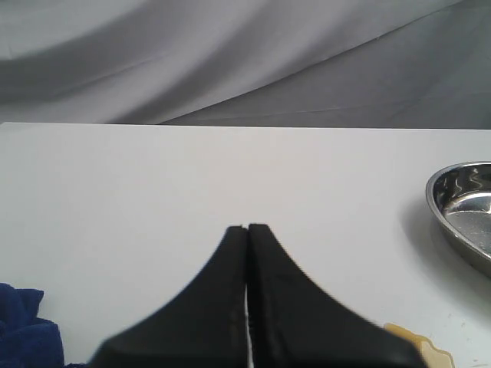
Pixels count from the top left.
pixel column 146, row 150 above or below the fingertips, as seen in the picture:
above
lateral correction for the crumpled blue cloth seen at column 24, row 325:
left
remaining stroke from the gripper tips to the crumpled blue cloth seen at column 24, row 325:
13.6 centimetres
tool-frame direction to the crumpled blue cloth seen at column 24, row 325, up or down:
down
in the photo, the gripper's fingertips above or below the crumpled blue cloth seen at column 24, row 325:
above
